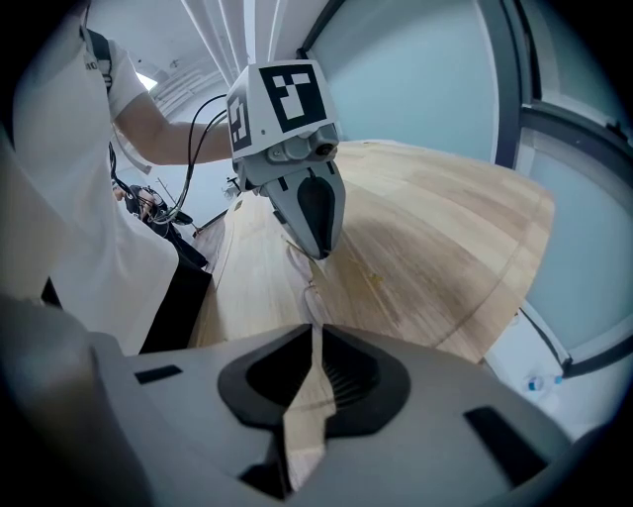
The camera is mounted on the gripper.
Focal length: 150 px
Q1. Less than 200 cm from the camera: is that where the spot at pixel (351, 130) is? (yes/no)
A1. Yes.

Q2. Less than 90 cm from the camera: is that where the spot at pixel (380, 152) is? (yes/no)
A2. Yes.

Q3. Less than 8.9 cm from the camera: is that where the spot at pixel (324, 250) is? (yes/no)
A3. No.

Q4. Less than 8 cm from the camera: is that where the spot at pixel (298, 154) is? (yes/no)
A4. No.

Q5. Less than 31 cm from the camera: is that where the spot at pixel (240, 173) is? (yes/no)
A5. Yes.

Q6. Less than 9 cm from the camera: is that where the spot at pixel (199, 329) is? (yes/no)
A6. No.

